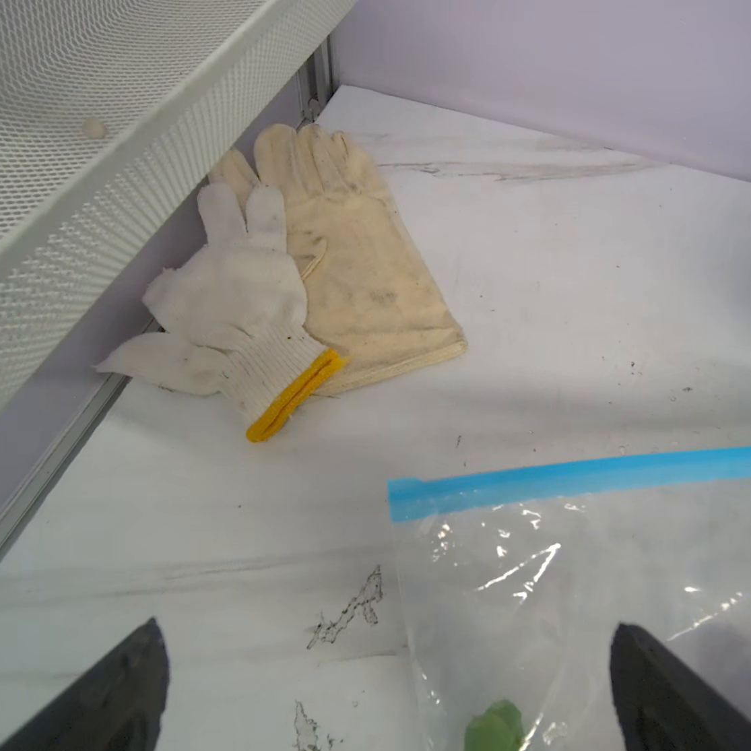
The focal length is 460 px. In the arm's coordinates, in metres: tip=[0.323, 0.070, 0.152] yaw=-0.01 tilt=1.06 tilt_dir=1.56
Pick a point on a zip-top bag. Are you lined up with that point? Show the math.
Zip-top bag: pixel (703, 594)
Going straight down, the gripper lands at: (386, 698)
Error right in the image ≈ 0.162 m
Error up in the image ≈ 0.041 m
Image right, in the arm's axes = (cos(yaw), sin(yaw)) = (cos(-0.01), sin(-0.01)) = (1.000, -0.010)
Image up, in the arm's axes = (-sin(yaw), cos(yaw)) = (0.010, 1.000)
Move = error right × image right + error up × image up = 0.162 × (1.000, -0.010) + 0.041 × (0.010, 1.000) = (0.162, 0.039) m
Target = tip + move = (0.323, 0.070) + (0.162, 0.039) = (0.485, 0.109) m
Distance to move = √(0.162² + 0.039²) = 0.167 m
Lined up (within 0.02 m)? 0.167 ≥ 0.02, so no
